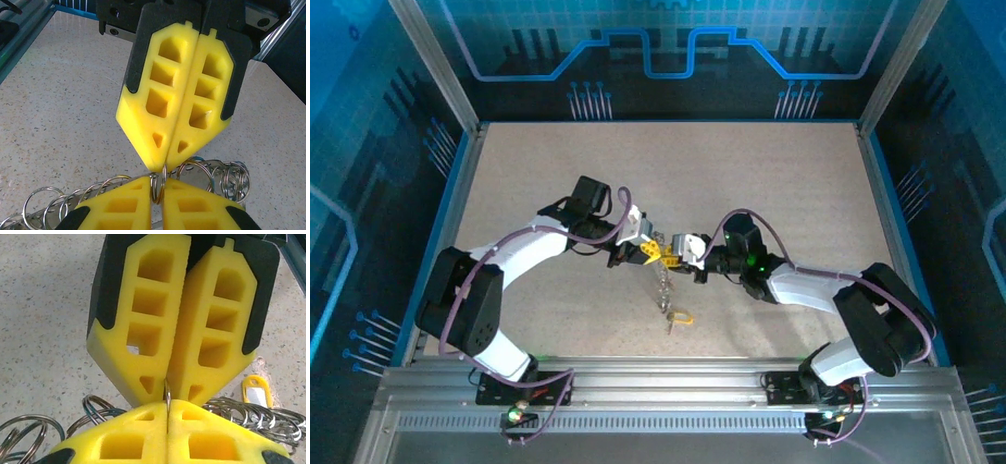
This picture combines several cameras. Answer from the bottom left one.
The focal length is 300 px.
1. Need the left-right offset of the yellow-headed key seen at (254, 390) wrt the fingertips.
(A) right: 0.07 m (B) left: 0.07 m
A
2. How far should I advance the hand so its fingertips are level with the yellow-headed key seen at (254, 390)?
(A) 0.43 m (B) 0.23 m (C) 0.12 m
C
